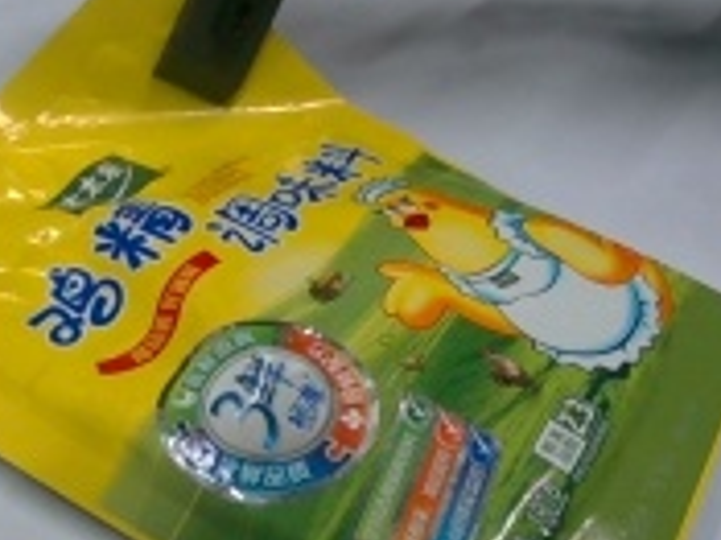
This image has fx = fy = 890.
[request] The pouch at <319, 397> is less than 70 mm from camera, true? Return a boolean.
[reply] False
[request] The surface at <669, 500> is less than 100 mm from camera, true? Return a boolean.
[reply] False
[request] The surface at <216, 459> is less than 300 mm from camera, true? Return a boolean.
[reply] True
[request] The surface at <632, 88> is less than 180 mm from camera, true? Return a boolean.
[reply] False
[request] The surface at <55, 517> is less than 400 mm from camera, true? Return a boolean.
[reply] True
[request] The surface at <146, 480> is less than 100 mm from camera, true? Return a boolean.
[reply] False
